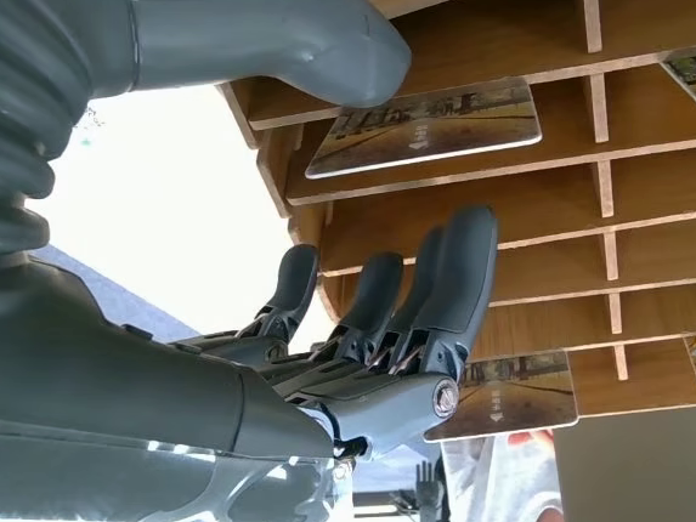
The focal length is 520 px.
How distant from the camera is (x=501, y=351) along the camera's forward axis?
0.19 metres

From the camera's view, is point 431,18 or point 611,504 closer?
point 431,18

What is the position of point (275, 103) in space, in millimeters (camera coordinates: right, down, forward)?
(-20, -45, 153)

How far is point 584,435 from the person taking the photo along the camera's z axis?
0.31m

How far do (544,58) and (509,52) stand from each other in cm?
1.0

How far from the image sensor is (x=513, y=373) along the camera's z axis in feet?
0.59

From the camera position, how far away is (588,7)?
116 mm

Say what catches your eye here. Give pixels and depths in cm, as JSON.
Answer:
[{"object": "room key card", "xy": [426, 126], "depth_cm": 12.2}]

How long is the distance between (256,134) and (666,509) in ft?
0.94

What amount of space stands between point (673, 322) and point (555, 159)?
7.6 cm

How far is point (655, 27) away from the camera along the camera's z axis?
0.398ft

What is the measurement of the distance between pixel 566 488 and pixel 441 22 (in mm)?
270

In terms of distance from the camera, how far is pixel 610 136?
0.14 metres

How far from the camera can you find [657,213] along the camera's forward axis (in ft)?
0.47

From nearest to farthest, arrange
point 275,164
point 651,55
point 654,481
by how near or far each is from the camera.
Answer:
1. point 651,55
2. point 275,164
3. point 654,481

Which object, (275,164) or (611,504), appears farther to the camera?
(611,504)

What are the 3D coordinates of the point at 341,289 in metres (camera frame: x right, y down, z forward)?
(-0.002, 0.010, 0.193)

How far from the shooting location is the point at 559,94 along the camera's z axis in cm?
15.1
